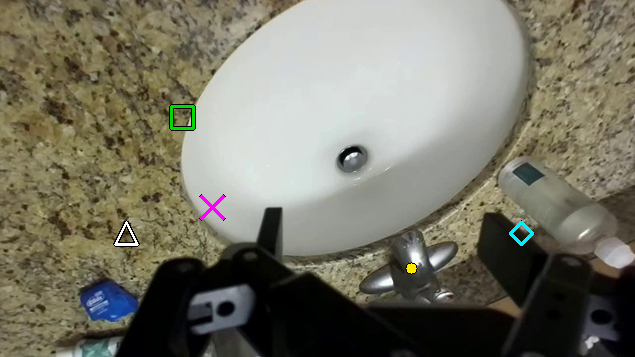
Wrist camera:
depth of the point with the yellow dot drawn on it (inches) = 20.4
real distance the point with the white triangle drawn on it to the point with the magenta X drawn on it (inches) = 3.9
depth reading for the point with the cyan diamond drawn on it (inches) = 5.3
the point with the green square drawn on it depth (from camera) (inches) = 13.5
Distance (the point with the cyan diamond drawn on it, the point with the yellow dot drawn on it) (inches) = 15.8
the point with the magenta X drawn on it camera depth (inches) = 16.3
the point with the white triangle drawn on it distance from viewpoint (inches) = 15.9
